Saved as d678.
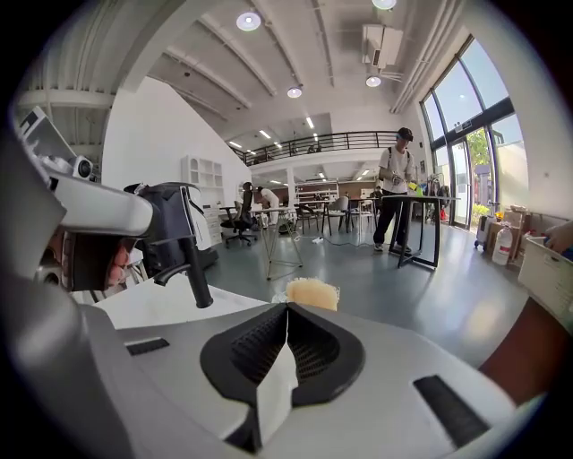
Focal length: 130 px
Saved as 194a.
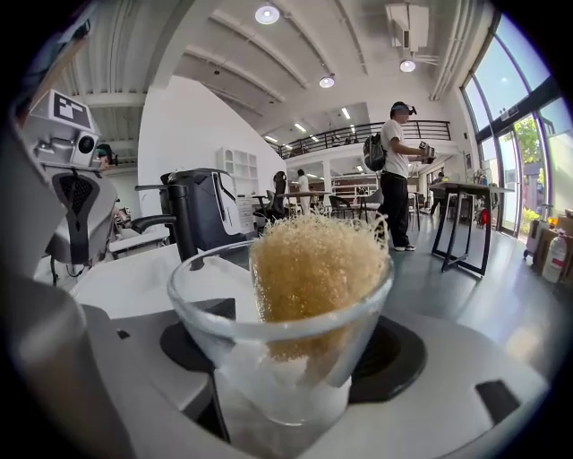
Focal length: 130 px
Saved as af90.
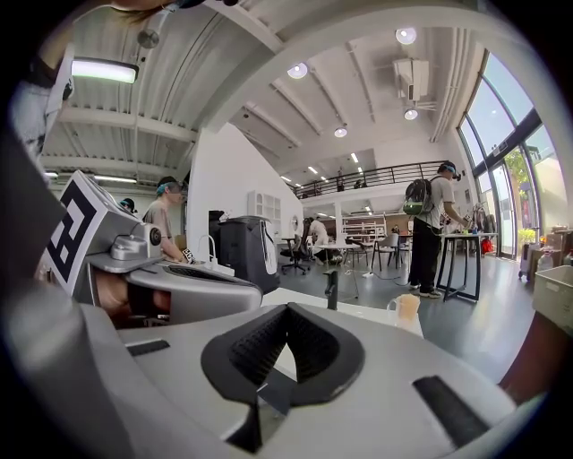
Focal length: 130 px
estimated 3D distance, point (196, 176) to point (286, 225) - 3.04m.
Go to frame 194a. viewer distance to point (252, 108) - 5.18m.
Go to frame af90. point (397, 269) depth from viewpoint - 2.27m.
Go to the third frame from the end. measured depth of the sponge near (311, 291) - 0.17m.
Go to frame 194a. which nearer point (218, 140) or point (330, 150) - Point (218, 140).
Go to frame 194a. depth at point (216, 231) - 1.42m.
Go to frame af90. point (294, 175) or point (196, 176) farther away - Point (294, 175).
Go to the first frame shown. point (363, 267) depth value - 1.31m.
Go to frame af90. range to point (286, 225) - 4.24m.
